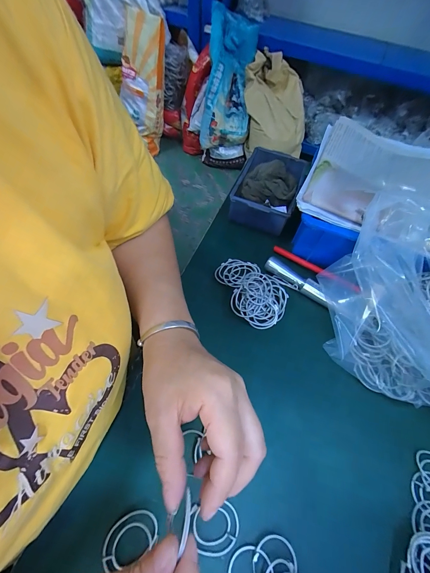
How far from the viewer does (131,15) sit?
1419 mm

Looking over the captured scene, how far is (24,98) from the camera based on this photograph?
0.119 metres

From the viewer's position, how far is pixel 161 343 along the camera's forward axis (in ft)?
0.664

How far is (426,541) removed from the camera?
8.83 inches

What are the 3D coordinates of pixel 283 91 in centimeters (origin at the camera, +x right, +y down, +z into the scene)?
(39.0, -111.1, 147.6)

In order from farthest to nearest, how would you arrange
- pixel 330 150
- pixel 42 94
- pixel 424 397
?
pixel 330 150
pixel 424 397
pixel 42 94

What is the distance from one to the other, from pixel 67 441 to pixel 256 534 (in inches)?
7.58

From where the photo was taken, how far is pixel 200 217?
1.457 metres

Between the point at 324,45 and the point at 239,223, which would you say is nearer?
the point at 239,223

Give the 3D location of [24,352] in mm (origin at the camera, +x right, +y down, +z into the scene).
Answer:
(-105, 36, 142)

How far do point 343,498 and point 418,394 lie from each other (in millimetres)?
147

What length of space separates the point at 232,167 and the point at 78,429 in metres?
1.646

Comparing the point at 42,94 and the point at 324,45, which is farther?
the point at 324,45

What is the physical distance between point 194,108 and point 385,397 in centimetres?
189.6

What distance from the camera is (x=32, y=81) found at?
0.120 meters

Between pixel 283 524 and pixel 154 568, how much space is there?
0.153 meters

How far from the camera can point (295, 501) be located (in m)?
0.250

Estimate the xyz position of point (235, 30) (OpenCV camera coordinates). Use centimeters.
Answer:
(12.4, -153.6, 155.0)

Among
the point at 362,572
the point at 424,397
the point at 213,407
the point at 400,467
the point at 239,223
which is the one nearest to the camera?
the point at 213,407

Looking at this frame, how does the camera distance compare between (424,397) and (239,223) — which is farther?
(239,223)

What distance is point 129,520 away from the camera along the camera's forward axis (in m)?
0.230

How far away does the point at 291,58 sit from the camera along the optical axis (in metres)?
1.466

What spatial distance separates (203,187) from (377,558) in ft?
5.314
